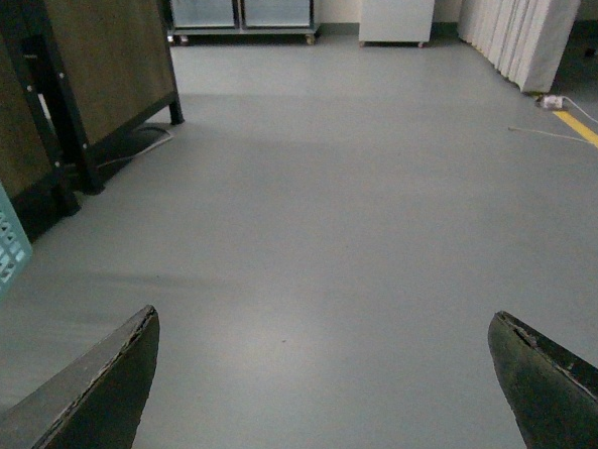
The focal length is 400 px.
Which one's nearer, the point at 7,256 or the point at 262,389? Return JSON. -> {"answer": "point at 7,256"}
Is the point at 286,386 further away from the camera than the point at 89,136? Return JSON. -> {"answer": false}
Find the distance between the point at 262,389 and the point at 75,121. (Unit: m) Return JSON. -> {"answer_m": 0.895}
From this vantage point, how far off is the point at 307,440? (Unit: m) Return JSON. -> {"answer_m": 0.598}
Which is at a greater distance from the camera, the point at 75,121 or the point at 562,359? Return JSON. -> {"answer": "point at 75,121"}
